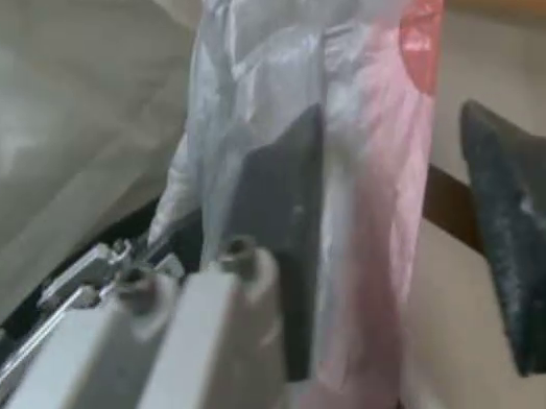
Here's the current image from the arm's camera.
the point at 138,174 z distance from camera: 49.4 cm
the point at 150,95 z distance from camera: 46.9 cm
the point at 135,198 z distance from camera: 50.7 cm
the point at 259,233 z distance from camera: 9.3 cm
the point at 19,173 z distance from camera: 44.9 cm
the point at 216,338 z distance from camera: 7.3 cm
